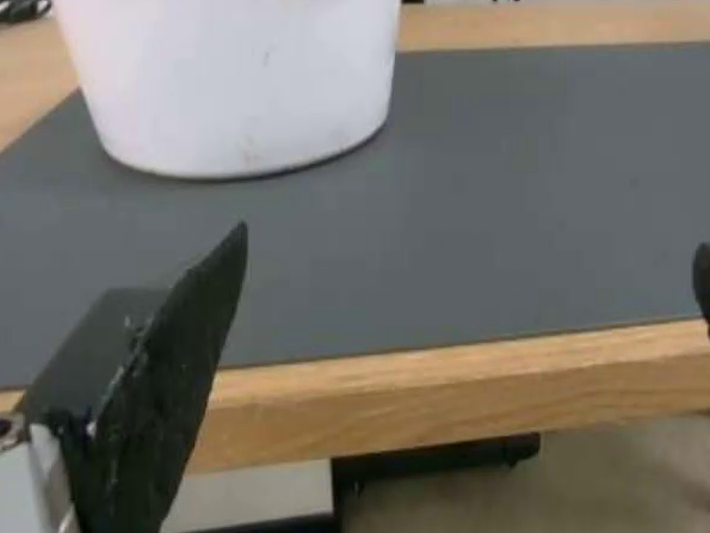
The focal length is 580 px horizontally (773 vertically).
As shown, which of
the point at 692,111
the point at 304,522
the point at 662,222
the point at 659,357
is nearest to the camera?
the point at 659,357

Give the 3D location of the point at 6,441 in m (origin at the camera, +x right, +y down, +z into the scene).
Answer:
(-0.046, 0.017, 0.082)

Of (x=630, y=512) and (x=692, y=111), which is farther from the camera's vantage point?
(x=630, y=512)

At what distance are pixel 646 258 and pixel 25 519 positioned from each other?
264 mm

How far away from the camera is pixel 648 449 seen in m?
1.247

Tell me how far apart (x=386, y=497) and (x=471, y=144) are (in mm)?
935

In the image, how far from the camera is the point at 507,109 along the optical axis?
0.431 meters

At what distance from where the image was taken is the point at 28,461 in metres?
0.078

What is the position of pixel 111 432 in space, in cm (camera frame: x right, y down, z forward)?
(-3.4, 1.8, 8.6)

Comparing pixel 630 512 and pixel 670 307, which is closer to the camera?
pixel 670 307

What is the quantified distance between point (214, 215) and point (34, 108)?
0.247 meters

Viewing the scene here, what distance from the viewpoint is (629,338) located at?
0.753ft

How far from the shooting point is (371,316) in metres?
0.245

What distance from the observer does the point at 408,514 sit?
1182 mm

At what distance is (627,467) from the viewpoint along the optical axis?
1.214 meters

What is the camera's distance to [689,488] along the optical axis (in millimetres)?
1162

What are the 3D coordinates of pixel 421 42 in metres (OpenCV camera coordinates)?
(0.071, -0.176, 0.605)

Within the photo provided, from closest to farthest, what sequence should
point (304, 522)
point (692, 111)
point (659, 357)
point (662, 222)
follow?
point (659, 357)
point (662, 222)
point (692, 111)
point (304, 522)

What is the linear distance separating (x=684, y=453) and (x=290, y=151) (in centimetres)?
123.1

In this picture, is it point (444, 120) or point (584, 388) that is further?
point (444, 120)

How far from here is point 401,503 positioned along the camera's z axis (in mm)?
1203

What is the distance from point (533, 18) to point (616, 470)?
839 mm

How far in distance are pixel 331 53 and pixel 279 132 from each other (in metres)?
0.044
